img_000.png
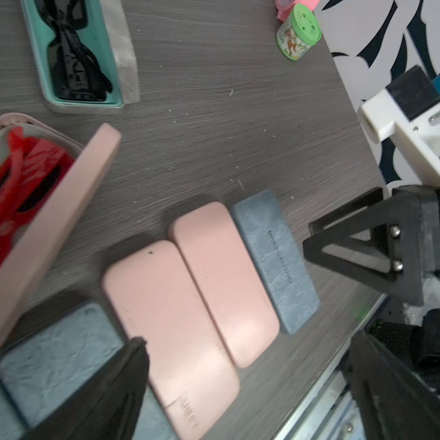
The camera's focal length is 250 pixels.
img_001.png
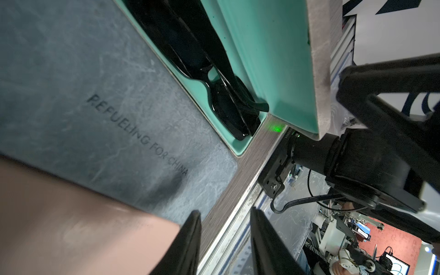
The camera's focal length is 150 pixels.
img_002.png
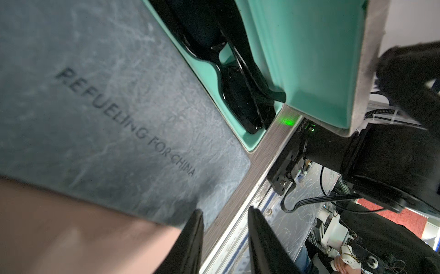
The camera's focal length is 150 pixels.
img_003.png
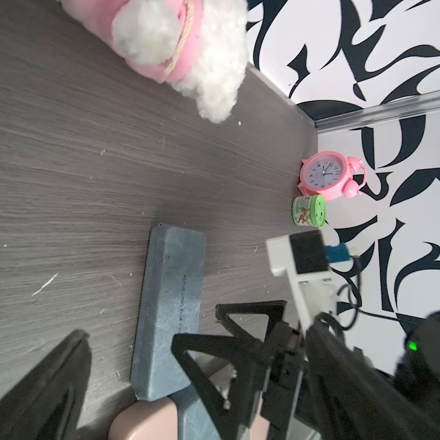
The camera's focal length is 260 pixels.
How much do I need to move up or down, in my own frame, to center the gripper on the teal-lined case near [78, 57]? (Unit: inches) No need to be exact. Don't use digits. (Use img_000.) four inches up
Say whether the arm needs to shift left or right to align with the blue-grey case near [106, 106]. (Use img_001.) left
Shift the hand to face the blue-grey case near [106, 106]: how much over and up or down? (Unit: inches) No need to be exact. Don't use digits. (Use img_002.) two inches to the left and three inches up
